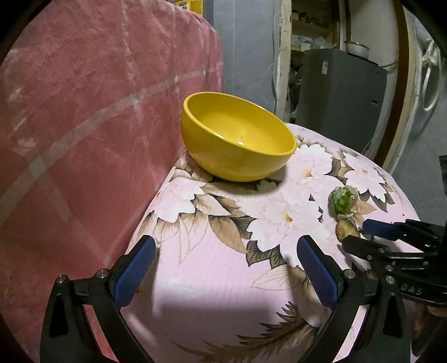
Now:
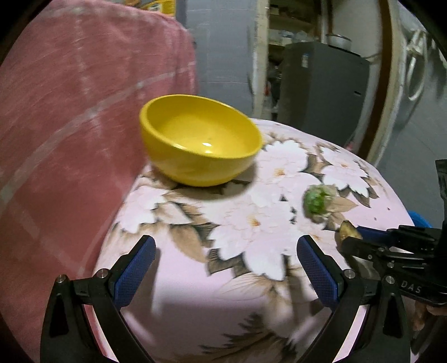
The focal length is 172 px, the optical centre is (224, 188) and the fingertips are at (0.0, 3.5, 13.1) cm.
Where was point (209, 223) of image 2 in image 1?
[247, 216]
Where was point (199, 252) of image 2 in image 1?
[238, 243]
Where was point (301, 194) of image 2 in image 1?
[328, 195]
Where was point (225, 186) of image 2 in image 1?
[259, 183]
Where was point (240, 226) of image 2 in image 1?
[275, 221]
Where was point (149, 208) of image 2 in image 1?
[187, 199]
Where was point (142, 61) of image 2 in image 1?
[179, 56]
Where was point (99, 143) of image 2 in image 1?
[139, 130]
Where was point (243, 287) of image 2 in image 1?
[280, 278]
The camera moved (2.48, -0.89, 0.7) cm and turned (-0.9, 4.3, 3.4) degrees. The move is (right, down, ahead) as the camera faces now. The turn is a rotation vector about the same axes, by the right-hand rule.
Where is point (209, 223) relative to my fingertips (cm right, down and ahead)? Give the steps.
Match in image 1: (247, 216)
Lens distortion: small
With the camera's turn undone = (247, 216) rotated by (0.9, -4.3, -3.4) degrees = (235, 212)
Parallax in x = 235 - 209 = 26 px
Pixels from centre = 235 - 224 = 11 px
Depth = (focal length * move right - pixels from centre * move ahead) / parallax = (172 * 2.48 - 11 * 0.7) / 26 = (426.56 - 7.7) / 26 = 418.86 / 26 = 16.1 cm
Right of the camera = (x - centre x) * depth / focal length = (209 - 224) * 16.1 / 172 = -1.4 cm
Down from the camera = (y - centre y) * depth / focal length = (223 - 188) * 16.1 / 172 = 3.3 cm
From the fingertips = (right, down, depth) - fingertips = (-1.4, 3.3, 16.1) - (0.0, 3.5, 13.1) = (-1.4, -0.2, 3.0) cm
Between the fingers? no
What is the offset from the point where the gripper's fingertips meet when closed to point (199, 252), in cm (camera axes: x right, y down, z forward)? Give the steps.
Match in image 1: (238, 243)
Lens distortion: too large to triangulate
Depth: about 13.2 cm
Right of the camera: about -2.1 cm
Down from the camera: about 5.2 cm
From the fingertips = (right, down, depth) - fingertips = (-2.1, 5.2, 13.2) - (0.0, 3.5, 13.1) = (-2.1, 1.7, 0.1) cm
Between the fingers? maybe
